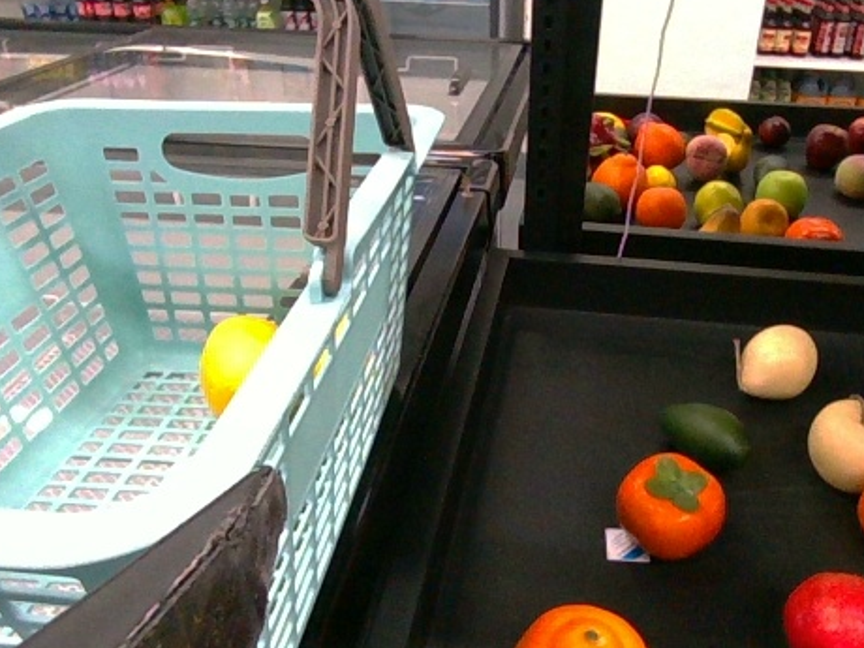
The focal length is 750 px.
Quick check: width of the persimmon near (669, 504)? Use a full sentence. The persimmon near (669, 504) is roughly 8.5 centimeters across.
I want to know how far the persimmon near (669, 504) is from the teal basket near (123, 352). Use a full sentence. The actual distance between the persimmon near (669, 504) and the teal basket near (123, 352) is close to 42.7 centimeters.
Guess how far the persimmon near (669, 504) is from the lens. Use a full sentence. The persimmon near (669, 504) is at a depth of 58.9 centimeters.
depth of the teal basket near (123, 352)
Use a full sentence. The z-distance from the camera to the teal basket near (123, 352) is 54.1 centimeters.
